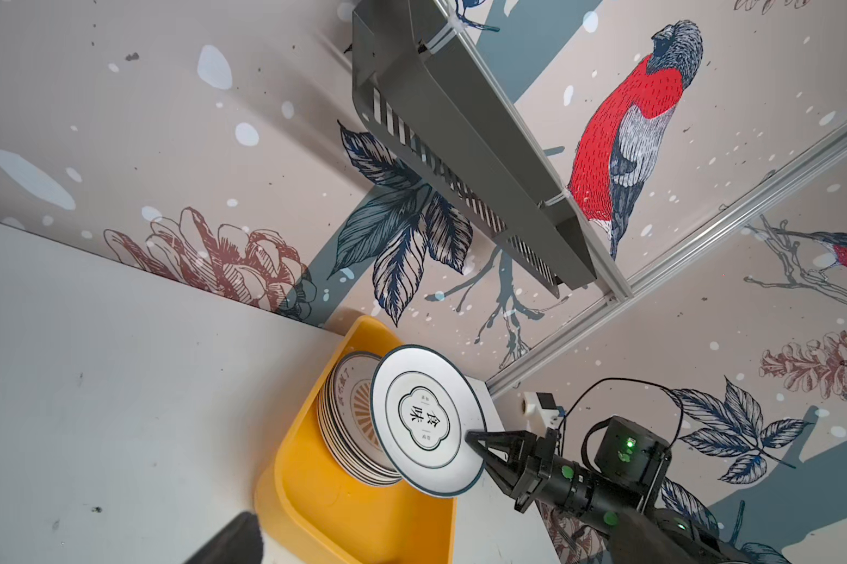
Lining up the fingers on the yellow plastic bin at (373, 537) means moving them 7.4 cm left and 35.4 cm down.
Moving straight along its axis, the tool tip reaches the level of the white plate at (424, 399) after 32.5 cm.
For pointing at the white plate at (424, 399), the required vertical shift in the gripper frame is down.
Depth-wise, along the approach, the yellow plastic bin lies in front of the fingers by 23.9 cm.
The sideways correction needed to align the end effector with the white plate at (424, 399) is 0.9 cm left.
